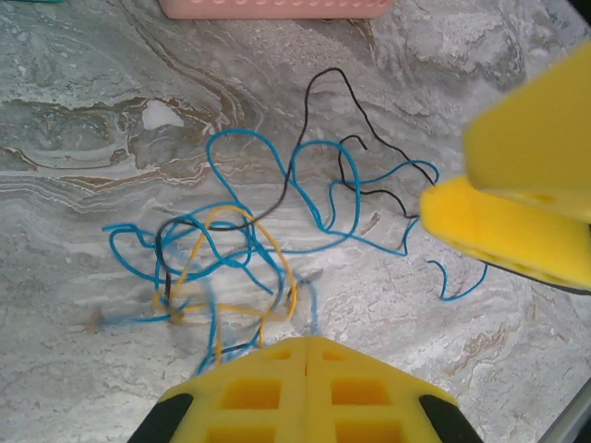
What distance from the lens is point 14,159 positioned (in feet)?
0.533

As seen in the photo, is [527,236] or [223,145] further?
[223,145]

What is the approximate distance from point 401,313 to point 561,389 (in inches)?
7.04

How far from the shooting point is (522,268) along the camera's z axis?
12.9cm

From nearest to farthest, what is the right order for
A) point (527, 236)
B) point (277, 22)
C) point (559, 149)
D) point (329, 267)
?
1. point (559, 149)
2. point (527, 236)
3. point (329, 267)
4. point (277, 22)

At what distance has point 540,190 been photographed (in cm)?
6.5

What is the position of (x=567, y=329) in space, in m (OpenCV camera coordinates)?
(0.243, 0.098, 0.325)

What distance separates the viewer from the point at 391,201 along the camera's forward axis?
0.873 feet

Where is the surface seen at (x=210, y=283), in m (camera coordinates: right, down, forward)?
(-0.047, 0.032, 0.188)

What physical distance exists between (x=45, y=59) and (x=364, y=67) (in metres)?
0.217

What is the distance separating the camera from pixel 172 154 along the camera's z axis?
0.198 m

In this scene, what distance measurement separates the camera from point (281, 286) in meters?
0.207

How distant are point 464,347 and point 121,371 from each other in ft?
0.731

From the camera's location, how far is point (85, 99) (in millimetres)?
184

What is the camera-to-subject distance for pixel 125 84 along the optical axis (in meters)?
0.196

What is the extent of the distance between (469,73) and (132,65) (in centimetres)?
32.3

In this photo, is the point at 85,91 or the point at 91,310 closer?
the point at 91,310
